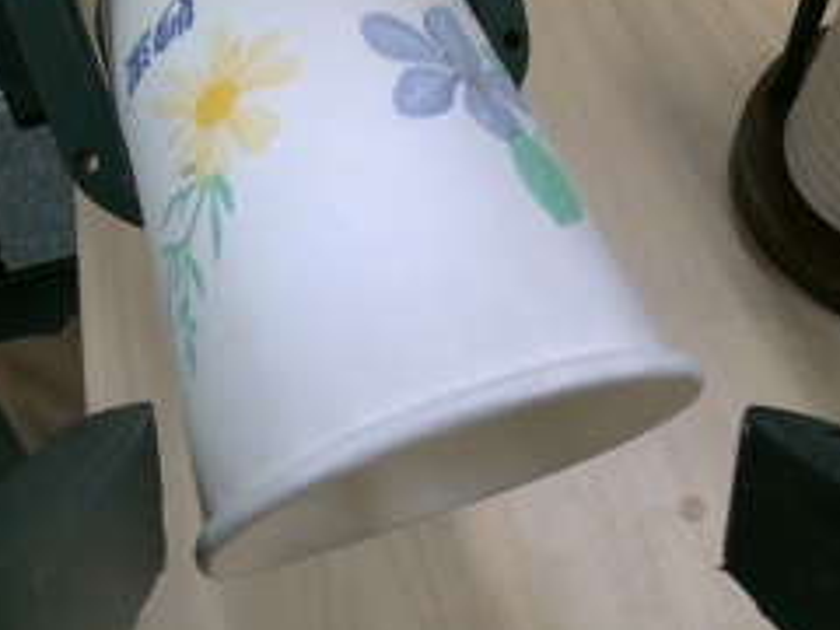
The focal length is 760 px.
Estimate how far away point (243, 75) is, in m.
0.085
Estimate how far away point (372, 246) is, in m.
0.073
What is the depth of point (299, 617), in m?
0.185
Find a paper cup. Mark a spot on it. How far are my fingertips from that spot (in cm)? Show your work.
Where the fingertips would meet: at (436, 442), depth ≈ 11.2 cm
Paper cup: at (421, 351), depth ≈ 6.7 cm
Ahead = object depth - fingertip depth = 6.7 - 11.2 = -4.5 cm
Right of the fingertips ≈ -0.5 cm
Down from the fingertips ≈ -1.1 cm
Straight-line distance = √(ahead² + right² + down²) = √((-4.5)² + (-0.5)² + (-1.1)²) = 4.7 cm
